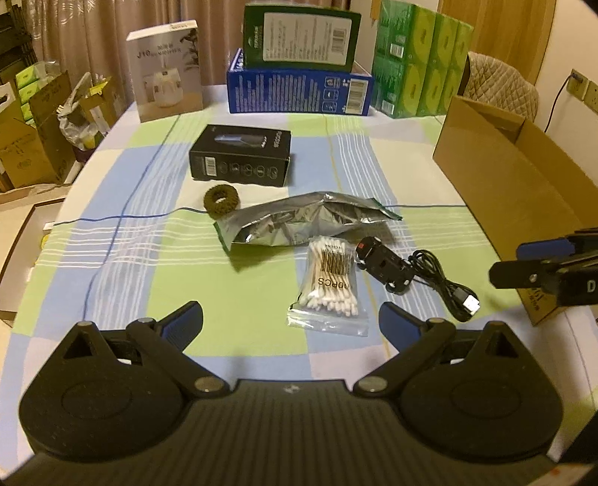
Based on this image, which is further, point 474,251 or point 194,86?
point 194,86

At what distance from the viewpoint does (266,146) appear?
1.122 ft

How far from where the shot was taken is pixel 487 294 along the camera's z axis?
264mm

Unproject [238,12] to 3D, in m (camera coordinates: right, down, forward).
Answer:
(-0.270, -1.118, 1.040)

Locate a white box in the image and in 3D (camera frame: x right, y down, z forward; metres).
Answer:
[166, 71], at (-0.232, -0.306, 0.410)

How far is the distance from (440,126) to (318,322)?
1.809ft

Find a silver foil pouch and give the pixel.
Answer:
(305, 221)

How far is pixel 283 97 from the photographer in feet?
1.577

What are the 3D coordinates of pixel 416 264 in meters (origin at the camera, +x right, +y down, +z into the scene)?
(0.131, 0.029, 0.275)

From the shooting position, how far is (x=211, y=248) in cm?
28.8

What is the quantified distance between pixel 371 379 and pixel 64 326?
11.73 inches

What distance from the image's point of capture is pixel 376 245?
0.270m

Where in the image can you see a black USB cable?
(446, 286)

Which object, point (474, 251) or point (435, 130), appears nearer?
point (474, 251)

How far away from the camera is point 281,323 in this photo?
23.9cm

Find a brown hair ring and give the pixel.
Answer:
(221, 199)

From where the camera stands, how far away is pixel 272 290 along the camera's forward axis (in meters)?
0.262

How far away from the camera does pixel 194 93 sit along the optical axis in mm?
470

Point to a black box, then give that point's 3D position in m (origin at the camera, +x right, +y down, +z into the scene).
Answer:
(241, 154), at (-0.063, -0.101, 0.327)

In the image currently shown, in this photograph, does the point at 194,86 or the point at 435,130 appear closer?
the point at 194,86

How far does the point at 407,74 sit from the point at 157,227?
1.730 feet

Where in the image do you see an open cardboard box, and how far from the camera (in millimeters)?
(515, 179), 256 millimeters

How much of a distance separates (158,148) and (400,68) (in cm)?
47.7
